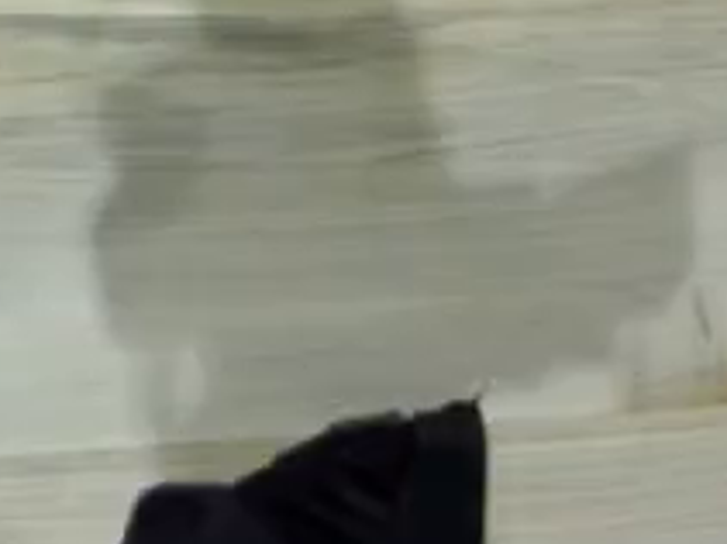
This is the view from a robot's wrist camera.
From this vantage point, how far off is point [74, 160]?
Somewhere near 0.408 m.
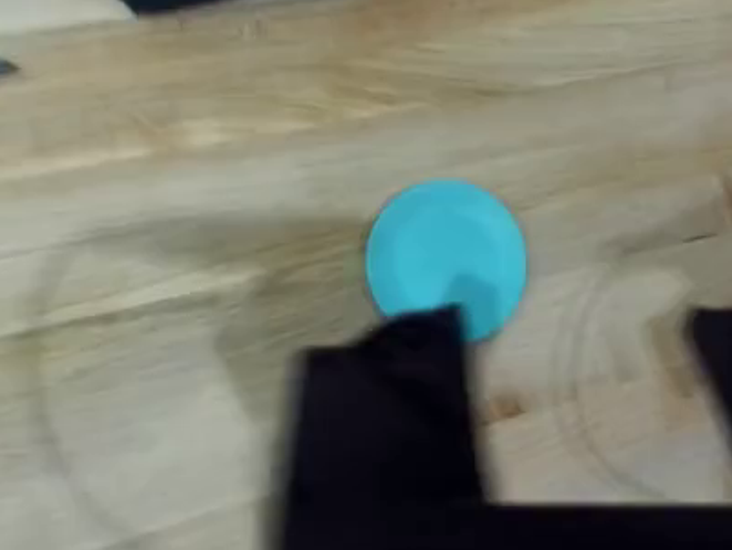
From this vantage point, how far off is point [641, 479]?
Somewhere near 0.480 m.
